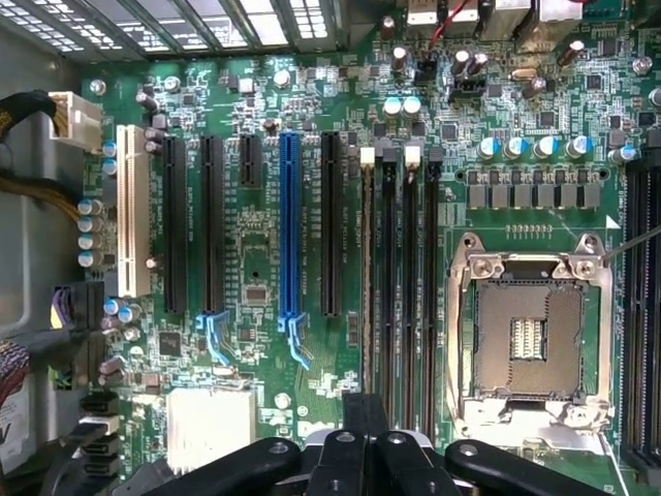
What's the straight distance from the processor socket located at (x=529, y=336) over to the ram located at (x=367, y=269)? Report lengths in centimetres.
About 8.6cm apart.

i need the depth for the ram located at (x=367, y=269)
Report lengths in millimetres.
About 203mm.

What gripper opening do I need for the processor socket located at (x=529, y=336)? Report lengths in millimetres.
It's about 78mm across.

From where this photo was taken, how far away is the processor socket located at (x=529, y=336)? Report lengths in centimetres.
The depth is 19.8cm.

